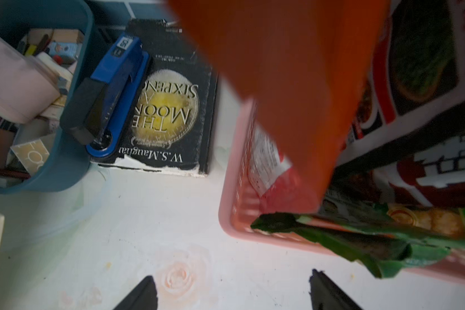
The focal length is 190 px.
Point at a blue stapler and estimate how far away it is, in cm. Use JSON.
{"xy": [95, 116], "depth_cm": 20.2}
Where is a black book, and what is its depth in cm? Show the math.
Position in the image: (164, 144)
Opposite edges: (151, 170), (169, 23)
Apparent span = √((169 - 151)² + (170 - 23)²) = 148 px
True span ≈ 21.2 cm
Depth = focal length × true span / apparent span = 190 × 21.2 / 148 = 27.2 cm
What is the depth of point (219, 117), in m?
0.276
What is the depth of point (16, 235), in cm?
24.3
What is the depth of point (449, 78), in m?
0.073
